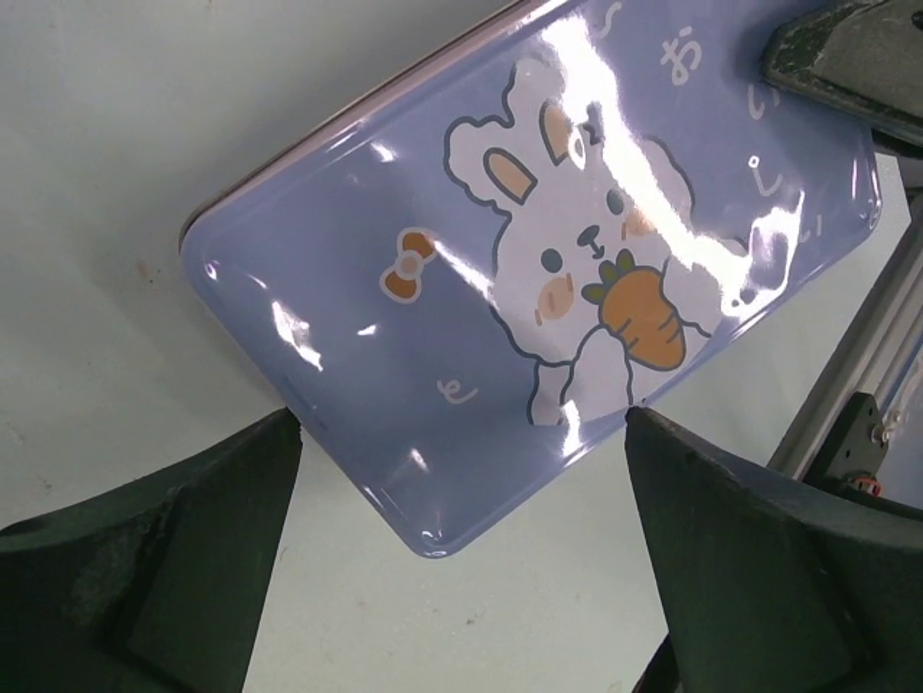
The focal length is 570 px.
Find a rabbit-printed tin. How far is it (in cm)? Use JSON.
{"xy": [553, 217], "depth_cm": 15.1}
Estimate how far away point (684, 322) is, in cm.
16.9
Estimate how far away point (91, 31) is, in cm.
14.6
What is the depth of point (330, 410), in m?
0.14
